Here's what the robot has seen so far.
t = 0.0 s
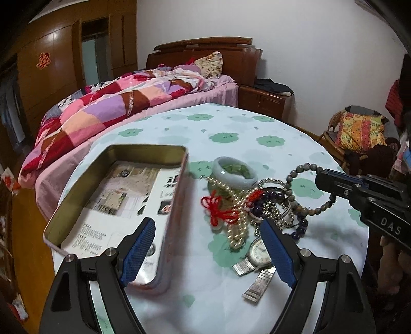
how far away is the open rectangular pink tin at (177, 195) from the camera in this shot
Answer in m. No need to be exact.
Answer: about 0.17 m
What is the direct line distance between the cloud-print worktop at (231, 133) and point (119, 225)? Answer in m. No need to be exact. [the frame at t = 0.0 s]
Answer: about 0.30 m
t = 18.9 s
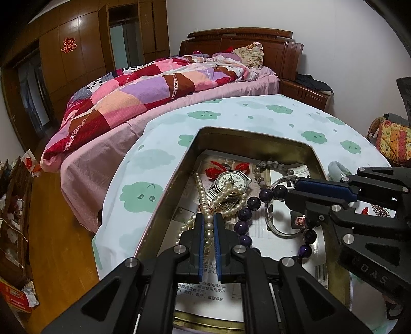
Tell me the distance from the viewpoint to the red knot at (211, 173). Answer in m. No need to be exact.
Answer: about 0.18 m
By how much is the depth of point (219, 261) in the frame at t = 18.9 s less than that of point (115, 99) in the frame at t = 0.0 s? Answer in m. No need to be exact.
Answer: 0.68 m
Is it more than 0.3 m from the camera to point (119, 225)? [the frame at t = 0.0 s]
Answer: no
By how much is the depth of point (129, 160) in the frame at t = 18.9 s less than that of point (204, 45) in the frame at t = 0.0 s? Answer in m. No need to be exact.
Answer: 1.34 m
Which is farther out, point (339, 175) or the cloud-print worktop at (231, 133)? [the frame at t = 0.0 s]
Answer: the cloud-print worktop at (231, 133)
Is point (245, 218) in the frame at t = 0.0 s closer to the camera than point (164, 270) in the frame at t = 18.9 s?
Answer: no
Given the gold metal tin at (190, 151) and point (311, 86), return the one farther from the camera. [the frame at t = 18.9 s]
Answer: point (311, 86)
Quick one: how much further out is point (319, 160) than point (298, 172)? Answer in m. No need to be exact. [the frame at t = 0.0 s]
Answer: about 0.12 m
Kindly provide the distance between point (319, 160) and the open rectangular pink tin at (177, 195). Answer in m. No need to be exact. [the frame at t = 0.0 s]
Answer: about 0.30 m
